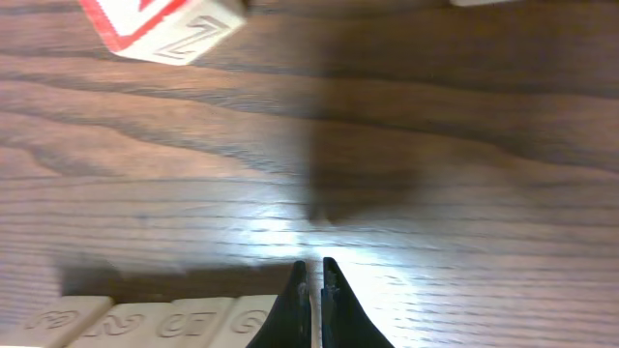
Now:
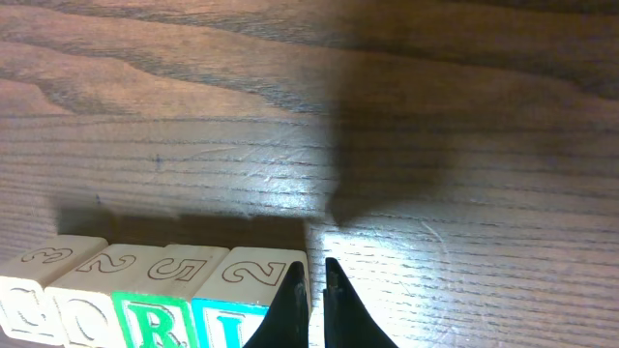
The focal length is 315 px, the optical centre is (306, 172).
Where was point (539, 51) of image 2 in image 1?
[469, 121]
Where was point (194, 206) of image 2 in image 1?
[178, 258]
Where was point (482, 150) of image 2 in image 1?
[431, 202]
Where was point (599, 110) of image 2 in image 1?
[521, 167]
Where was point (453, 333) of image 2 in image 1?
out of view
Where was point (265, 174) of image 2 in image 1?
[243, 228]
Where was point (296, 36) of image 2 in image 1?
[266, 108]
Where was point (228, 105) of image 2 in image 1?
[208, 167]
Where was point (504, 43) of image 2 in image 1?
[441, 114]
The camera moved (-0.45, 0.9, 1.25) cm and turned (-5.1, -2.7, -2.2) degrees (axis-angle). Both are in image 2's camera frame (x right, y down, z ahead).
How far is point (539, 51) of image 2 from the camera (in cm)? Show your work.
Match in image 1: (469, 121)
Lens distortion: small
Without the rotation = (469, 121) rotated by (5.1, 2.7, 2.2) degrees = (494, 97)
Shift in y = 97 - 51 = 46 px
Pixels from centre = 97 - 172 = -75 px
Depth = (focal length * move down - pixels from centre * move ahead) / shift = (315 * 0.9 - (-75) * 1.25) / 46 = (283.5 - (-93.75)) / 46 = 377.25 / 46 = 8.2 cm
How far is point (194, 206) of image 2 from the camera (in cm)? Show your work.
Match in image 1: (178, 258)
Lens distortion: small
Without the rotation = (178, 258) rotated by (5.1, 2.7, 2.2) degrees = (195, 223)
Shift in y = 223 - 206 = 17 px
Pixels from centre = 223 - 172 = 51 px
Depth = (focal length * move down - pixels from centre * move ahead) / shift = (315 * 0.9 - 51 * 1.25) / 17 = (283.5 - 63.75) / 17 = 219.75 / 17 = 12.9 cm
